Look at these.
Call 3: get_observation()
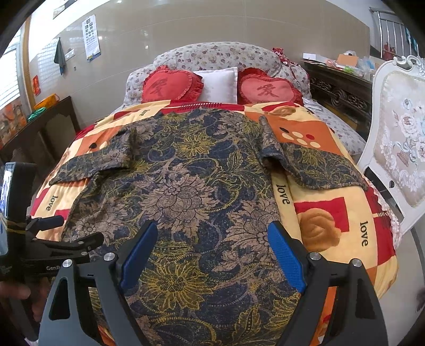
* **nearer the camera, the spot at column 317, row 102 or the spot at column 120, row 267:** the spot at column 120, row 267
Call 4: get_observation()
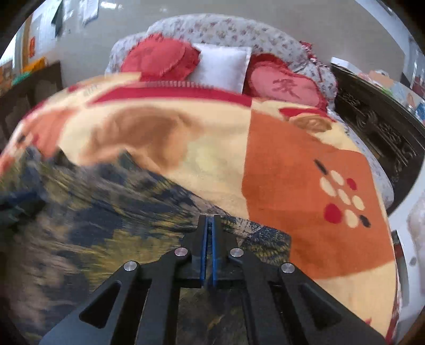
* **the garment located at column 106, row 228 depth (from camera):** 11 cm
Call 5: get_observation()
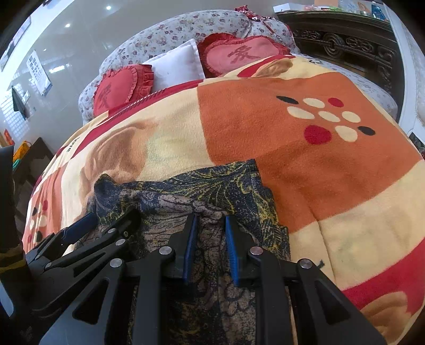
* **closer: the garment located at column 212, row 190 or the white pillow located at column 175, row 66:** the garment
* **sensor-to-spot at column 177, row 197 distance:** 13 cm
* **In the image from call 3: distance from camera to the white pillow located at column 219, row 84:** 82 cm
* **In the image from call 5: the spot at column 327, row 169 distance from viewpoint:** 13 cm
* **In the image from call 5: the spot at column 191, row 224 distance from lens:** 10 cm
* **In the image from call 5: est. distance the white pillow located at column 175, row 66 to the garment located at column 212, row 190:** 65 cm
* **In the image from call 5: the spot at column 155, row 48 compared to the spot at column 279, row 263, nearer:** the spot at column 279, row 263
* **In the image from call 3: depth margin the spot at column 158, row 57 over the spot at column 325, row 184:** 55 cm
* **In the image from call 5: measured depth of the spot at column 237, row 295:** 8 cm
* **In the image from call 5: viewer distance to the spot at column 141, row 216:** 13 cm
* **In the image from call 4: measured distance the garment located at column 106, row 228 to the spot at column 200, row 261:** 9 cm
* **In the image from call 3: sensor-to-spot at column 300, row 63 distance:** 103 cm
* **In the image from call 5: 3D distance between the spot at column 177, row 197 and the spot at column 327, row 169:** 14 cm
